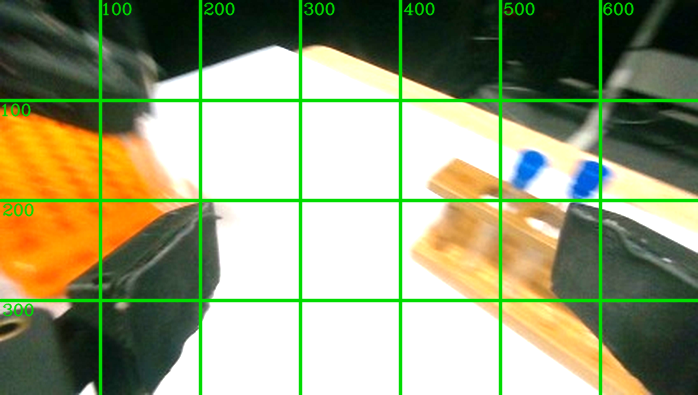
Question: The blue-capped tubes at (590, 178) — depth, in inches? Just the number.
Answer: 7.0

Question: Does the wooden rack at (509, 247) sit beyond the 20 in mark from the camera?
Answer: No.

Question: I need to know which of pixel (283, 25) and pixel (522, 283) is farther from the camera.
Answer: pixel (283, 25)

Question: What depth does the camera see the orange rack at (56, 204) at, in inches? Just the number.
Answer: 10.3

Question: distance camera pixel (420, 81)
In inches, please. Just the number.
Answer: 62.2

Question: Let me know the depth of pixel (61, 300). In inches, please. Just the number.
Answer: 10.0

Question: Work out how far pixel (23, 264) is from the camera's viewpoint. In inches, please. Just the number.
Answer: 8.6

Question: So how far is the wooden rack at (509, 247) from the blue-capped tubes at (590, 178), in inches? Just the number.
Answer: 4.5

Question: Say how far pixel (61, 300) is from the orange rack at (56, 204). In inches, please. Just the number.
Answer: 2.7

